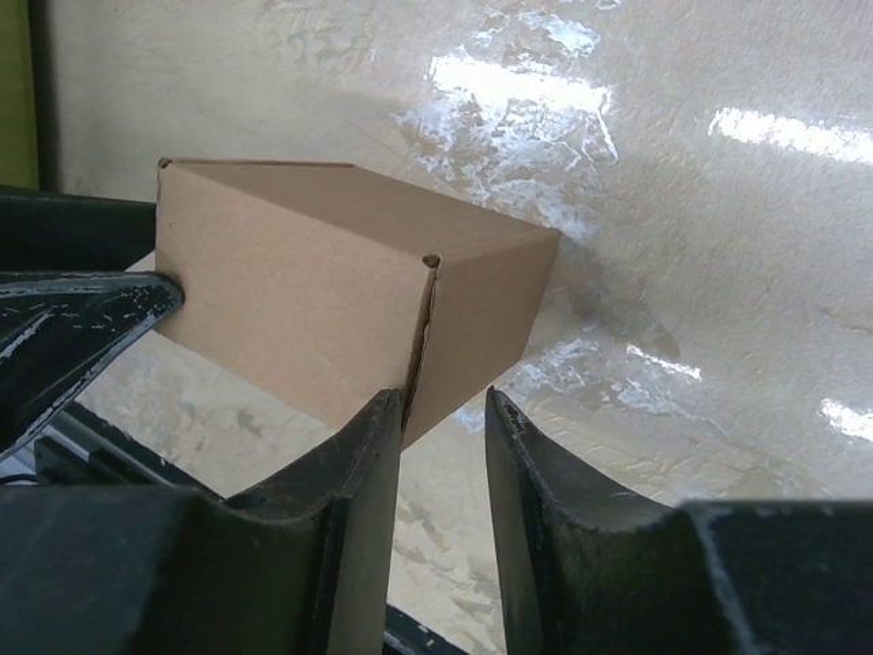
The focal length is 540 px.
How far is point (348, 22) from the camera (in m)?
0.243
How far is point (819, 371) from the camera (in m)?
0.187
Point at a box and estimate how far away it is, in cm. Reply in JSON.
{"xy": [341, 283], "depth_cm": 14.9}
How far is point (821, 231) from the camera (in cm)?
17.7
